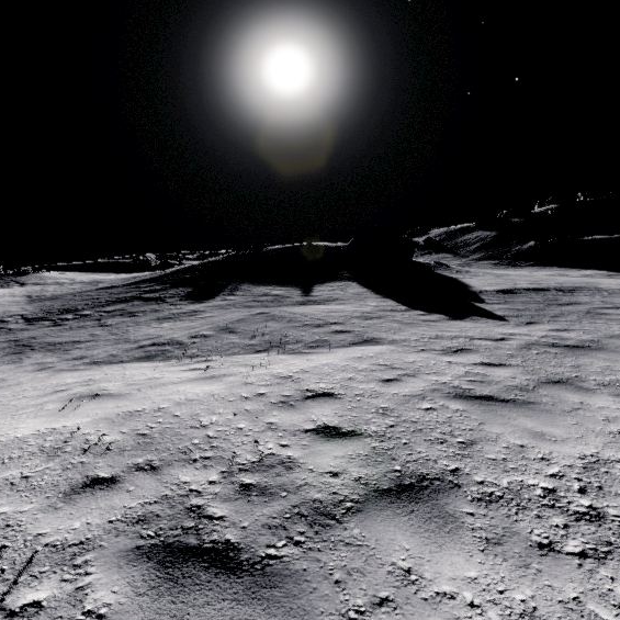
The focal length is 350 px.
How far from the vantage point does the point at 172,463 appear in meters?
3.52

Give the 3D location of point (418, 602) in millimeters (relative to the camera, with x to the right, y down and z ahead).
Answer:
(651, 1741, 2138)

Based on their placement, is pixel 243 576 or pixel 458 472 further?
pixel 458 472

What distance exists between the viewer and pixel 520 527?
2687mm

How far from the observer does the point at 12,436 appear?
3999 millimetres

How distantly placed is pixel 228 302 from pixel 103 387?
1144 centimetres

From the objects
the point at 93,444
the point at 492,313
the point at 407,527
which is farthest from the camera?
the point at 492,313

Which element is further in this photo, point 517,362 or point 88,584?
point 517,362

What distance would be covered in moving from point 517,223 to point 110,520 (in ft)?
272

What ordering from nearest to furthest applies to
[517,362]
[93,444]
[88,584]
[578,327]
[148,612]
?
1. [148,612]
2. [88,584]
3. [93,444]
4. [517,362]
5. [578,327]

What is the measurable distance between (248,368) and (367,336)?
358 centimetres

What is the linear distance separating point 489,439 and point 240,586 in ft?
9.84

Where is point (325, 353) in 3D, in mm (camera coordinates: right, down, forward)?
(358, 977, 7853)

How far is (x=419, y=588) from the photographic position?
2.23 metres

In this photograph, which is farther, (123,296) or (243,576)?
(123,296)

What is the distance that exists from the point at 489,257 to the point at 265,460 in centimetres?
6457

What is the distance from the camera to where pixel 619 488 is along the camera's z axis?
308 centimetres

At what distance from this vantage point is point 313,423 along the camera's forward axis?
14.2 feet

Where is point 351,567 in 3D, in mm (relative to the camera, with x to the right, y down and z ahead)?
(282, 1706, 2385)

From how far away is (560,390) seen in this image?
5374 mm

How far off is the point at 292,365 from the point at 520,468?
4094 millimetres

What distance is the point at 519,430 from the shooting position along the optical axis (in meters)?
4.15

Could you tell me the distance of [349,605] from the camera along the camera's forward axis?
2.14 m
